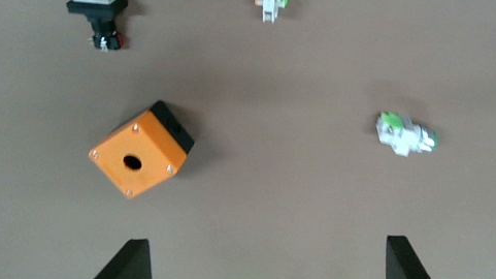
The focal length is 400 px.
(1) To line the hand up with the white cap at (98, 8), how far left or right, and how far up or down?
Solution: Left 7.6 inches; up 5.1 inches.
(2) Compute the distance along the gripper's forward axis from the finger tips to the white cap at (98, 8).
Solution: Approx. 10.0 inches.
(3) How far should you strafe to line up with the orange box at (140, 150)?
Solution: Left 6.3 inches.
